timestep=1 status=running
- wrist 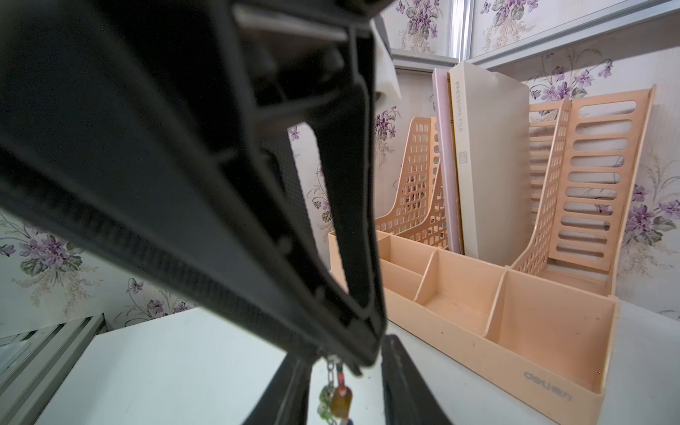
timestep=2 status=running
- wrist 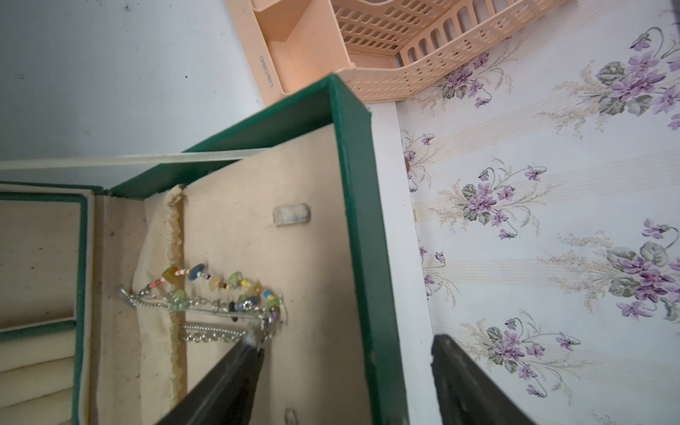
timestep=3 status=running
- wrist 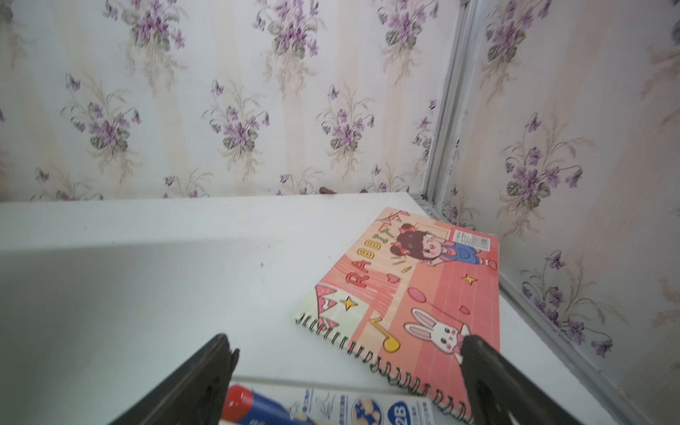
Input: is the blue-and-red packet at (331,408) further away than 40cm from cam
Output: No
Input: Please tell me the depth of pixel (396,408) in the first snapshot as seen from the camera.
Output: 6cm
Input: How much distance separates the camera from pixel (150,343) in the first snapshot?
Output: 31cm
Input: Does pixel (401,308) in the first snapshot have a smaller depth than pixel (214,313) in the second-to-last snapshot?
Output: No
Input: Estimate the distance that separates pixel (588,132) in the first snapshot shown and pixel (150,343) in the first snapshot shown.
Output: 70cm
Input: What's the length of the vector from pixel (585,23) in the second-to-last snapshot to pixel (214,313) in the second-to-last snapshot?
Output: 51cm
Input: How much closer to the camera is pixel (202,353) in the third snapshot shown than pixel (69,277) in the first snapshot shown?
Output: 27cm
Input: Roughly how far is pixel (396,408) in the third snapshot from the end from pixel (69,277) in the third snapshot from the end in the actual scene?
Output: 51cm
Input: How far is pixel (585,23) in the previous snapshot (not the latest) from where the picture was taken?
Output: 31cm
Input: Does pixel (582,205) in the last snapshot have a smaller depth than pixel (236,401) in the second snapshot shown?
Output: No
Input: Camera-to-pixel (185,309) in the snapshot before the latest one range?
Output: 14cm
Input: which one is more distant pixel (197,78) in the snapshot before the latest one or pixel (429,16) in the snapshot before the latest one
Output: Pixel (429,16) in the snapshot before the latest one
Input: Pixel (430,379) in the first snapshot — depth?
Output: 25cm
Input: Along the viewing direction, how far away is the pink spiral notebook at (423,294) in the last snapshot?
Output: 28cm
